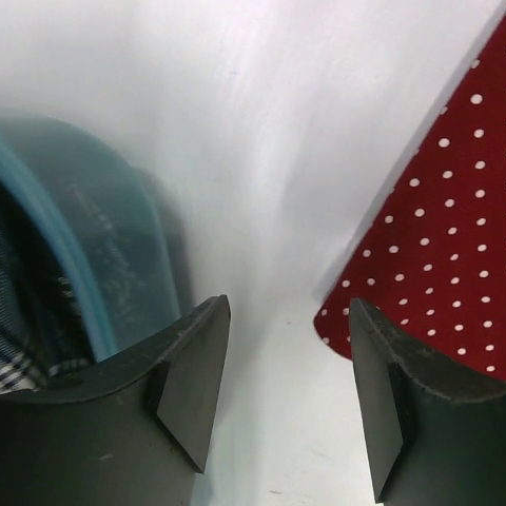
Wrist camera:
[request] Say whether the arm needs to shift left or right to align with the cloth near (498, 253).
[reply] right
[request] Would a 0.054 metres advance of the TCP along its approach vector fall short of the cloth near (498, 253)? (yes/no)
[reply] No
